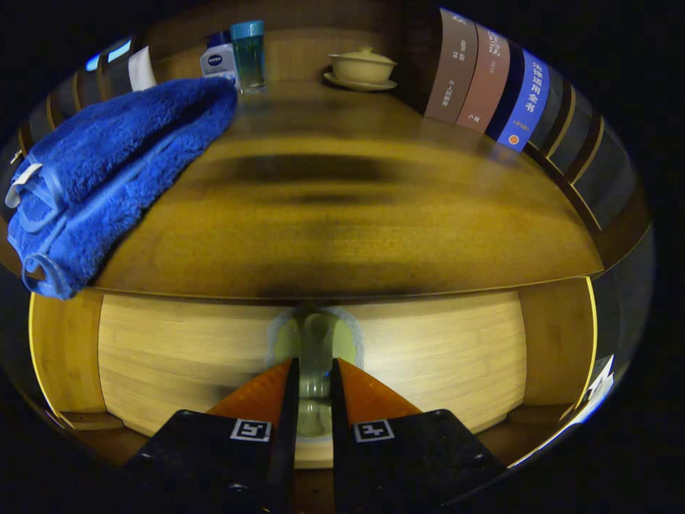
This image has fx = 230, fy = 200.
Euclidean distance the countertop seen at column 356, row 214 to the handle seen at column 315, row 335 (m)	0.093
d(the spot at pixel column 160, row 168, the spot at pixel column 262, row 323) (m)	0.145
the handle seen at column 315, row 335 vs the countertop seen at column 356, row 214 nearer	countertop
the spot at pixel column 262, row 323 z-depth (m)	0.168
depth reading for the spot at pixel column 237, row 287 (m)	0.075
